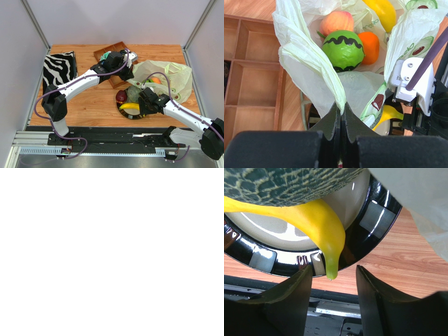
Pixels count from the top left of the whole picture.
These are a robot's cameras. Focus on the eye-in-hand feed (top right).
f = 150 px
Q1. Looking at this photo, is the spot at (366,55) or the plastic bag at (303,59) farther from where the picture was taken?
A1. the spot at (366,55)

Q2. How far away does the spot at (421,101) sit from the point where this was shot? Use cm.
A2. approx. 18.4 cm

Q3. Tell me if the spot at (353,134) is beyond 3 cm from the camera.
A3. yes

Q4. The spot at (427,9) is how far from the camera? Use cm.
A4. approx. 19.3 cm

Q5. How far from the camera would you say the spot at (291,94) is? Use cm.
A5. approx. 33.7 cm

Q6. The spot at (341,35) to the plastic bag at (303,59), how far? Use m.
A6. approx. 0.155 m

